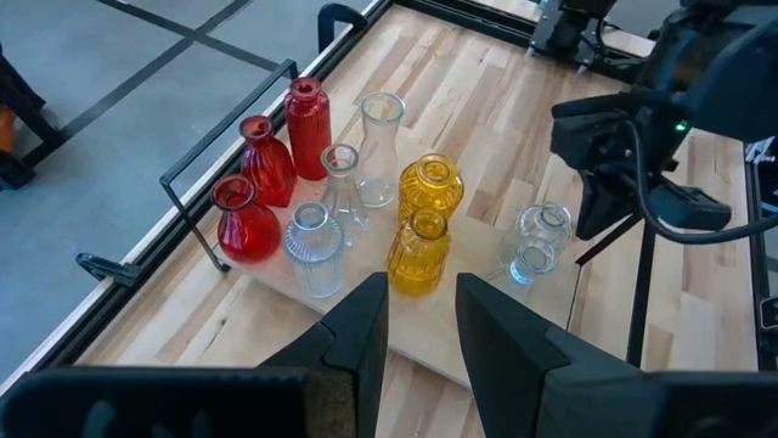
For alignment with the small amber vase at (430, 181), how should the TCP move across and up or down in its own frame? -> 3.0 cm to the right / 4.6 cm down.
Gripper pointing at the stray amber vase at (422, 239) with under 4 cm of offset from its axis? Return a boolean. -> False
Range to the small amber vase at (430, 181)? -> 41.5 cm.
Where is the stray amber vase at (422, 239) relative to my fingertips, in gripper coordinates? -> 1.8 cm to the right / 8.5 cm down / 24.6 cm forward.
